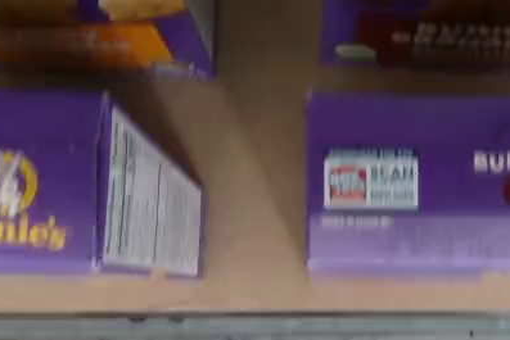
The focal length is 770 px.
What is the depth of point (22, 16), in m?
0.321
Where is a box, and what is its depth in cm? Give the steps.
Pixel: (22, 181)
Endpoints: (48, 272), (52, 92)
Size in the image = √((52 − 48)² + (272 − 92)²) = 180 px
Real size ≈ 4.7 cm
Depth = focal length × real size ÷ size in the image = 770 × 4.7 ÷ 180 = 20.1 cm
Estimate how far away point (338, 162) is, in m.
0.202
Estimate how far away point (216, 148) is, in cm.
40.7
